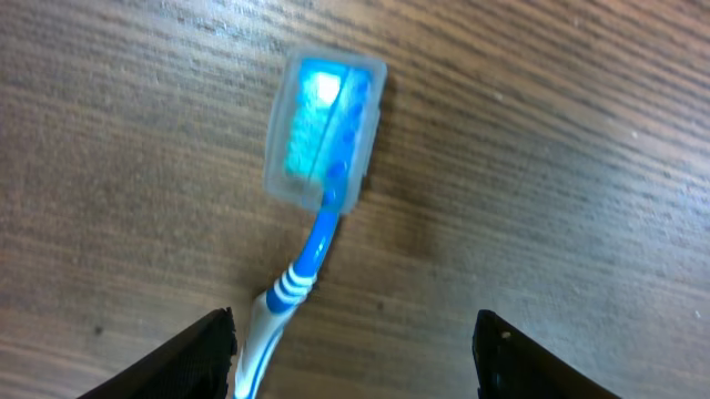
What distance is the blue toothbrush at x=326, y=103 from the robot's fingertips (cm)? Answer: approx. 5.8 centimeters
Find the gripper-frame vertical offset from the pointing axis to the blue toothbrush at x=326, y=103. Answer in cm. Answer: up by 5.5 centimeters
